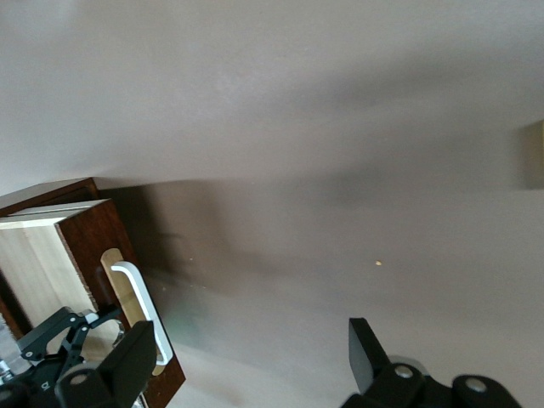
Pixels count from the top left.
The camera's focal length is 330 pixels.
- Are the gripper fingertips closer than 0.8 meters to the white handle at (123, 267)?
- yes
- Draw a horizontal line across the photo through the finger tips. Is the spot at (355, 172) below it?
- no
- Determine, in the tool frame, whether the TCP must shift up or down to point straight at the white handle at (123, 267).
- down
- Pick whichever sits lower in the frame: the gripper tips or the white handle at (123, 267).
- the gripper tips
